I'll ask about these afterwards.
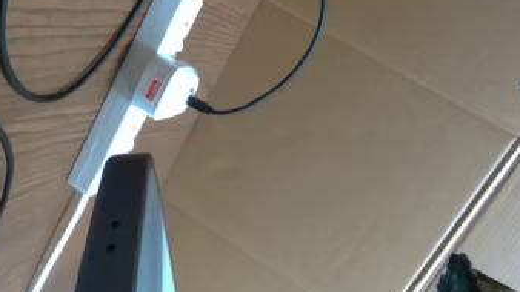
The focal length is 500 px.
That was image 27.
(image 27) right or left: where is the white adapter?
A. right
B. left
B
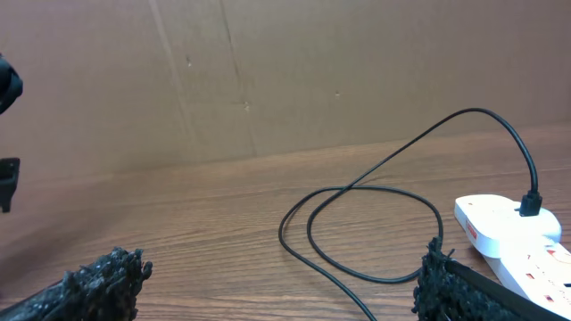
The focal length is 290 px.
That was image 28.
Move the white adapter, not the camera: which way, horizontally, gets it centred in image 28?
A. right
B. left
B
